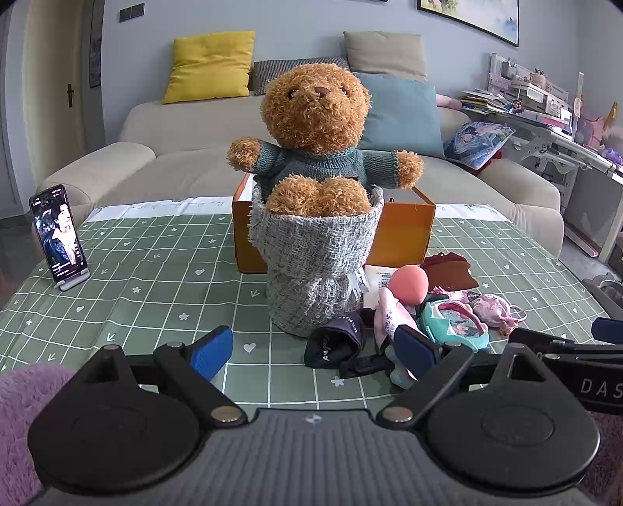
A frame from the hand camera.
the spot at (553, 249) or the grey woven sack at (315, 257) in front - The grey woven sack at (315, 257).
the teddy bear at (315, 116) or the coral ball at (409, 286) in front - The teddy bear.
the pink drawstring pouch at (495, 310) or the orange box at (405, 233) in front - The pink drawstring pouch.
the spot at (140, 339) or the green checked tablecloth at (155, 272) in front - The spot at (140, 339).
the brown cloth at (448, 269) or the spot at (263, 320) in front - The spot at (263, 320).
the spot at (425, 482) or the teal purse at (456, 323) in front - The spot at (425, 482).
